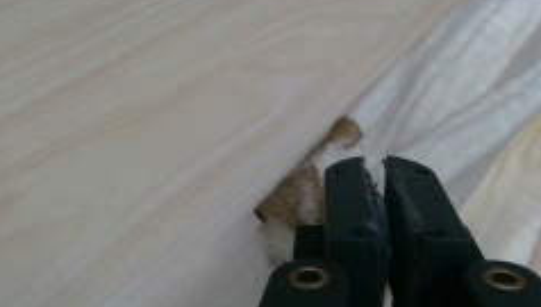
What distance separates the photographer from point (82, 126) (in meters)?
0.19

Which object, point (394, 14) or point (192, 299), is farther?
point (394, 14)

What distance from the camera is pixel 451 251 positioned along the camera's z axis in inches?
2.94

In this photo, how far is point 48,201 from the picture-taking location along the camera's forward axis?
17.1 cm

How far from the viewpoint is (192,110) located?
0.617 ft

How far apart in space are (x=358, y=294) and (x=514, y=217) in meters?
0.10

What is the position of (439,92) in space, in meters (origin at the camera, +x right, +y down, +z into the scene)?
(0.061, -0.022, 0.172)

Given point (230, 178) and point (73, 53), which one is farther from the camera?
point (73, 53)

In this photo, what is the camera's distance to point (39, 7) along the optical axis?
8.71 inches

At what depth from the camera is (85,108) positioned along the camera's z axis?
191 millimetres

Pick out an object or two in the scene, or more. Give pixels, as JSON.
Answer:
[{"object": "cloth", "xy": [519, 67]}]

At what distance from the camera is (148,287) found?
0.502 ft

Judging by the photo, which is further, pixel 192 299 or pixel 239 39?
pixel 239 39

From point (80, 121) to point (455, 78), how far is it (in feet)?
0.45

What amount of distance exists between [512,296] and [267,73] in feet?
0.48

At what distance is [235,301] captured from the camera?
149 mm

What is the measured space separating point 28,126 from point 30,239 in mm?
45

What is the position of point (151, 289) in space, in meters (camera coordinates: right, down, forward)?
(-0.035, 0.041, 0.153)
